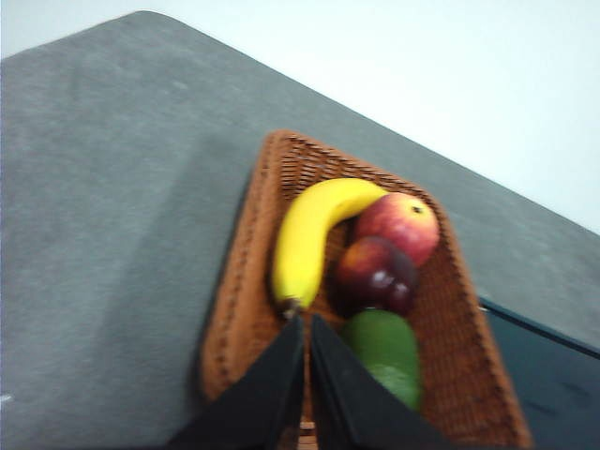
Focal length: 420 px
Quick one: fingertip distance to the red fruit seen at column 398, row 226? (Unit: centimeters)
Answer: 23.6
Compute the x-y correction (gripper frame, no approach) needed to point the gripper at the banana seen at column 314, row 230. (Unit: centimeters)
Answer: 0.5 to the right, 4.4 down
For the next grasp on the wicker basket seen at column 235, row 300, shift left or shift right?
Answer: left
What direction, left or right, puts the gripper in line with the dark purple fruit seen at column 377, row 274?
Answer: right
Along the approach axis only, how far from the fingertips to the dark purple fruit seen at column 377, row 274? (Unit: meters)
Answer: 0.165
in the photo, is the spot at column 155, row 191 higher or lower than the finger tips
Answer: higher
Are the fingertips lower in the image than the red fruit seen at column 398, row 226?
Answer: yes
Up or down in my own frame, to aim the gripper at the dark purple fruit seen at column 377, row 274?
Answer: down
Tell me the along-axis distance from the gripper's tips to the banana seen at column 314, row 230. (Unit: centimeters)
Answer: 19.4
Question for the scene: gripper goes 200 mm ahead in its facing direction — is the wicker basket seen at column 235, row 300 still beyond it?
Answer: no
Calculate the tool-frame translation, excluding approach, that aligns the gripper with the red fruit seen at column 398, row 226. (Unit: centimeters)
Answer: 7.4 to the right, 5.1 down
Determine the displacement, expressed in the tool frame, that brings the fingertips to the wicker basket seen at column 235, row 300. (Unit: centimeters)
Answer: 3.9 to the left, 4.6 down, 9.4 forward
